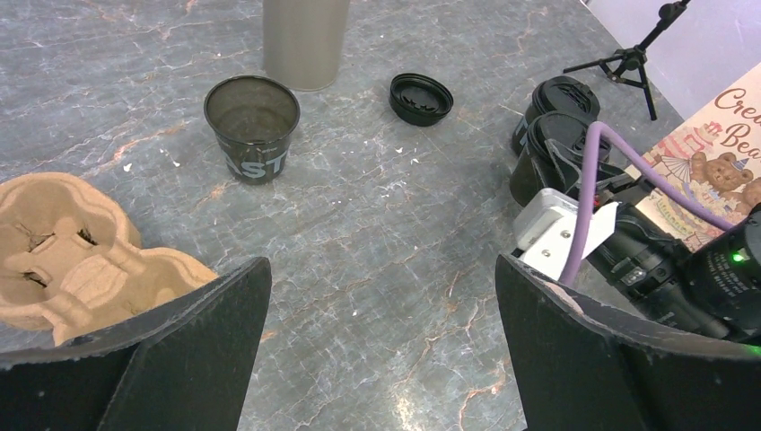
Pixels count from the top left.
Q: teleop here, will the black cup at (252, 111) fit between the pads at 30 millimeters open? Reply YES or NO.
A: NO
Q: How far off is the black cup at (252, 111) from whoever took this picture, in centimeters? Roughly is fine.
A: 41 centimeters
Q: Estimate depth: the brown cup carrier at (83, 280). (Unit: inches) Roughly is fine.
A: 11 inches
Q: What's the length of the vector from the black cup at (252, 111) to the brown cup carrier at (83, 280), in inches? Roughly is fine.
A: 9 inches
